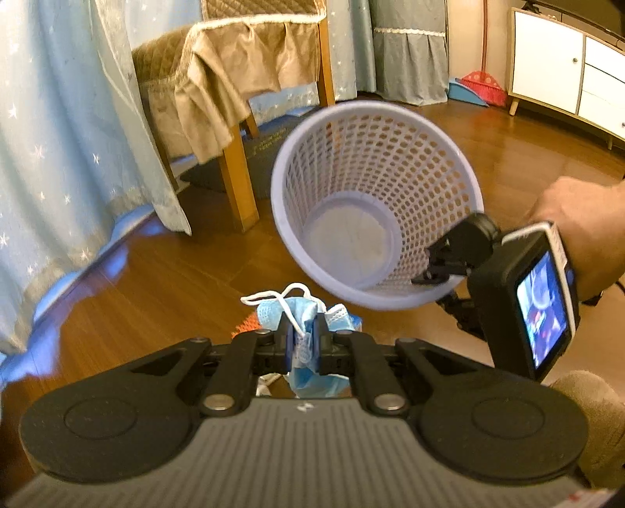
the crumpled blue face mask @ (308,317) camera range	12.8 cm
distance from the point at (297,106) to the chair @ (234,97)	86.2 cm
the chair @ (234,97) depth from viewpoint	36.6 cm
deeper of the point at (283,352) and the point at (161,120)	the point at (161,120)
